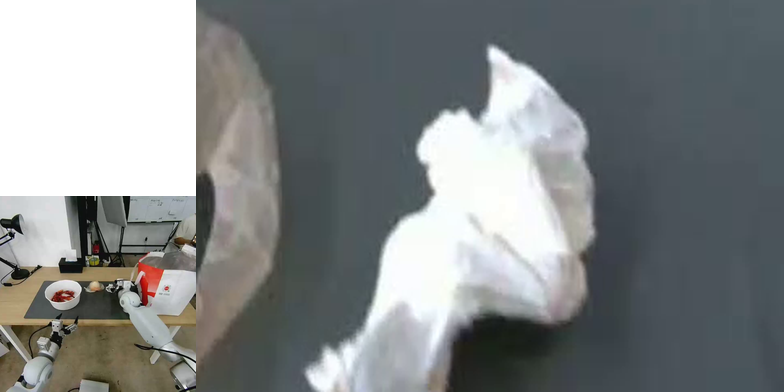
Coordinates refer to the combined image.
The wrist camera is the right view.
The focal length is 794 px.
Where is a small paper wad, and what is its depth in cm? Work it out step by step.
Position in the image: (468, 242)
Edge pixels: (392, 230), (571, 317)
Apparent size = sqrt((571 - 392)^2 + (317 - 230)^2) = 199 px
True size: about 3.7 cm
Distance = focal length * true size / apparent size = 794 * 3.7 / 199 = 14.8 cm
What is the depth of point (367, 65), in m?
0.219
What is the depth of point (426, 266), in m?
0.149
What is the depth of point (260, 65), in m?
0.224
